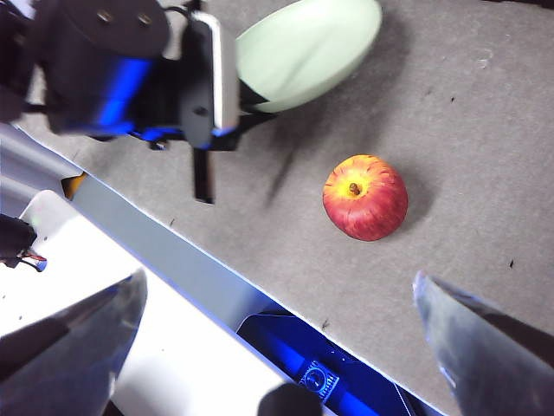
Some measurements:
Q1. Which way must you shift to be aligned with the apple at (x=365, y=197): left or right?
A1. right

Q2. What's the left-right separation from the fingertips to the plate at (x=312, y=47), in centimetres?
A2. right: 3.1

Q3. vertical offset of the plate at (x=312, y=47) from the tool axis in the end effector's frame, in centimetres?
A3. up: 8.0

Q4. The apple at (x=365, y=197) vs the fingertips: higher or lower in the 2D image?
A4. higher

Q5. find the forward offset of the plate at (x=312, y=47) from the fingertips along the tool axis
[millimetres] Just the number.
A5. 325

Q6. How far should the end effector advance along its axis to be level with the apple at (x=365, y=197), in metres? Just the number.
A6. 0.179

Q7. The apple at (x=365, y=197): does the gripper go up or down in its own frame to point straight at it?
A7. down

